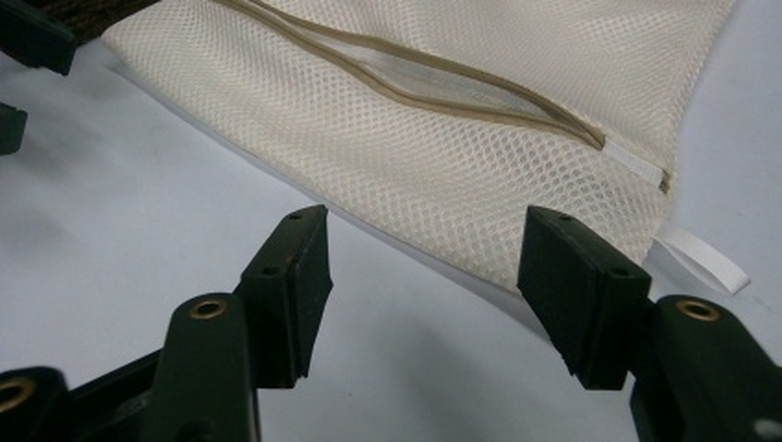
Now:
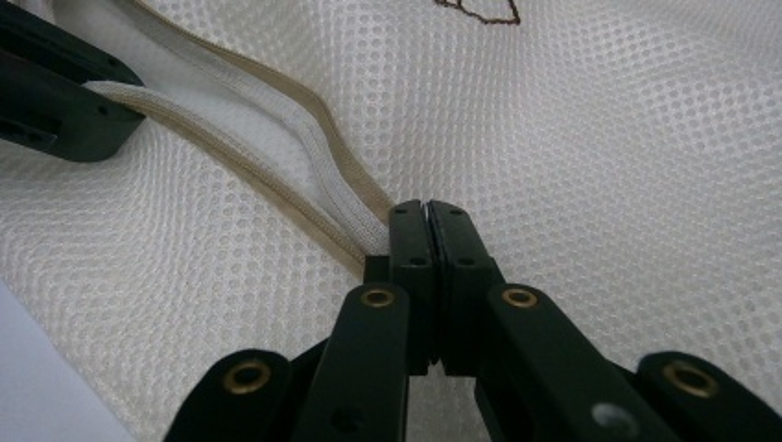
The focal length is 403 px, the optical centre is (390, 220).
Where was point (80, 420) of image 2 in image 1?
[266, 192]
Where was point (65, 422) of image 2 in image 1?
[258, 193]
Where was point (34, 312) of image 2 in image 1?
[231, 147]
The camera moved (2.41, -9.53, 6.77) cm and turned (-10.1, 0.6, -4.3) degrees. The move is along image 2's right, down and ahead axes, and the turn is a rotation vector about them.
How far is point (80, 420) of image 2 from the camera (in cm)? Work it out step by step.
Same point in image 1: (266, 192)
Lens distortion: small
With the camera's turn undone = (266, 192) rotated by (10.1, -0.6, 4.3) degrees = (263, 109)
Shift in y = 109 − 420 = -311 px
Pixels from centre = 109 − 220 = -111 px
Depth = (focal length × move down − pixels from centre × move ahead) / shift = (403 × (-9.53) − (-111) × 6.77) / (-311) = (-3840.59 − (-751.47)) / (-311) = -3089.12 / (-311) = 9.9 cm
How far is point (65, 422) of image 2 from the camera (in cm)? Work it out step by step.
Same point in image 1: (258, 193)
Lens distortion: small
With the camera's turn undone = (258, 193) rotated by (10.1, -0.6, 4.3) degrees = (254, 109)
Shift in y = 109 − 422 = -313 px
Pixels from centre = 109 − 220 = -111 px
Depth = (focal length × move down − pixels from centre × move ahead) / shift = (403 × (-9.53) − (-111) × 6.77) / (-313) = (-3840.59 − (-751.47)) / (-313) = -3089.12 / (-313) = 9.9 cm
